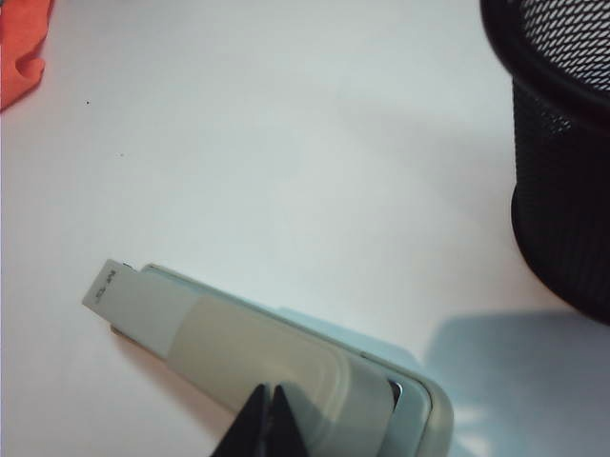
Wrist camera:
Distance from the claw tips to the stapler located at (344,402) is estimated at 0.022 meters.
